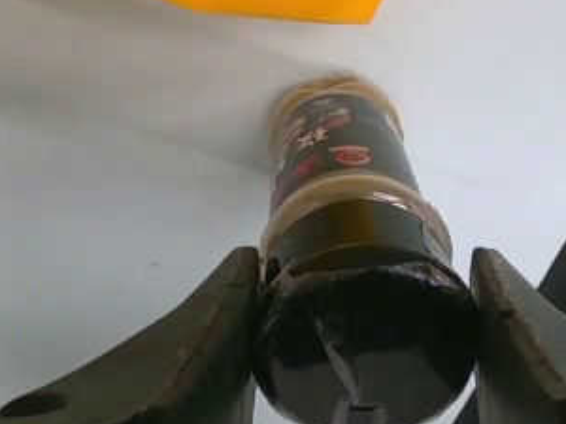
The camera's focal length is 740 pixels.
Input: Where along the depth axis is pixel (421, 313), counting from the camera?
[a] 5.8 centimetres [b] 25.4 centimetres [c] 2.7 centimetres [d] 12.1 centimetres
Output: [d] 12.1 centimetres
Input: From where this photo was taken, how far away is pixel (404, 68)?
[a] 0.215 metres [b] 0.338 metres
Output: [a] 0.215 metres
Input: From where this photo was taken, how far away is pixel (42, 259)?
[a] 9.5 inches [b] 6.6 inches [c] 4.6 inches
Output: [a] 9.5 inches
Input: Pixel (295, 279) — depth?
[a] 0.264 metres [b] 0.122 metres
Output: [b] 0.122 metres
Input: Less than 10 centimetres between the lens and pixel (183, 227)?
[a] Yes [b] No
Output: [b] No
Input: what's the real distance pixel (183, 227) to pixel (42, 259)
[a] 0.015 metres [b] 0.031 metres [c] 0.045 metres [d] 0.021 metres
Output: [c] 0.045 metres
